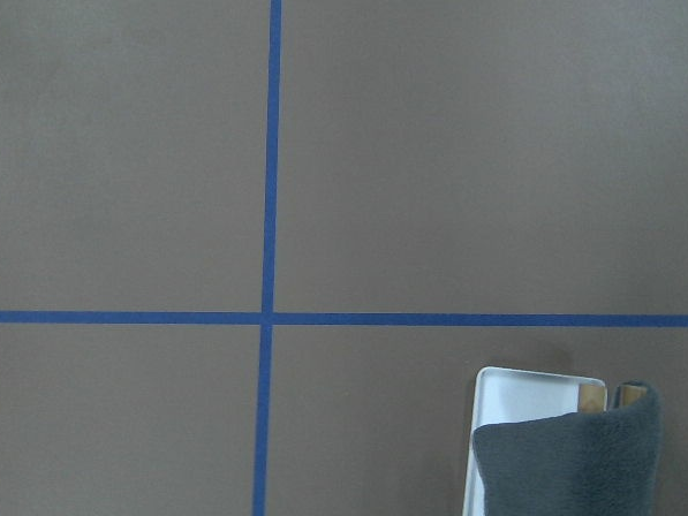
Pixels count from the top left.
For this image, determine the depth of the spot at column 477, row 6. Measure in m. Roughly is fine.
0.49 m
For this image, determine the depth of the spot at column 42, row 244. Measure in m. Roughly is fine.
0.46 m
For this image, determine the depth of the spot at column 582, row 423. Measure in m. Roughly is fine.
0.31 m
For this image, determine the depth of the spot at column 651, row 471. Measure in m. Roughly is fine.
0.32 m
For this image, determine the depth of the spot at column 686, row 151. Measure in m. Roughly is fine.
0.47 m
